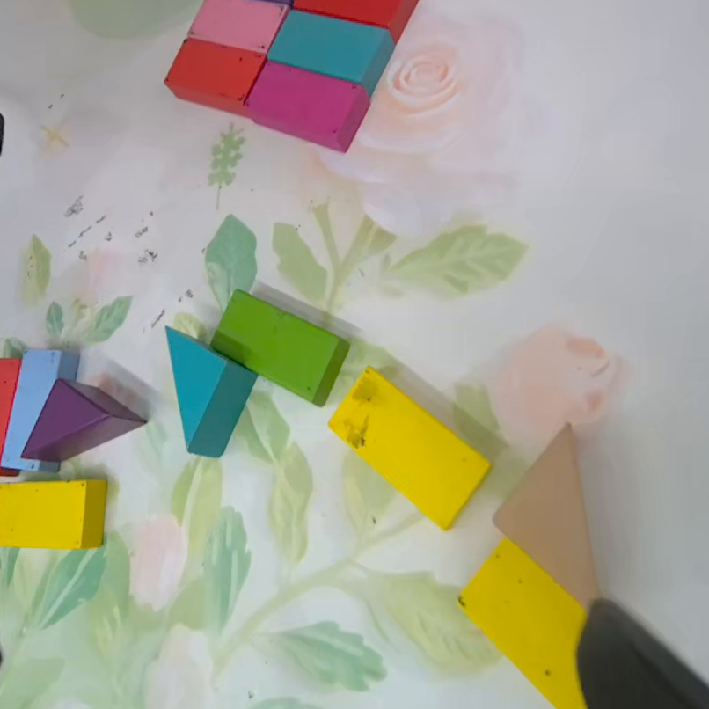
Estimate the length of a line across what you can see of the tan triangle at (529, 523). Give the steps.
Actual size ≈ 2.8 cm
Endpoints: (498, 528), (586, 514)
Size in pixels = √((586 − 498)² + (528 − 514)²) = 89 px
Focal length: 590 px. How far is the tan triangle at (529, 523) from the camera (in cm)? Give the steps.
Depth = focal length × actual size / size in pixels = 590 × 2.8 / 89 = 18.6 cm
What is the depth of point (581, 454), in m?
0.219
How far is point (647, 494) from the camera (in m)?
0.207
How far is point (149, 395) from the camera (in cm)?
30.5
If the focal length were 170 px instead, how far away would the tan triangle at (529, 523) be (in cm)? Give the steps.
Depth = focal length × actual size / size in pixels = 170 × 2.8 / 89 = 5.3 cm
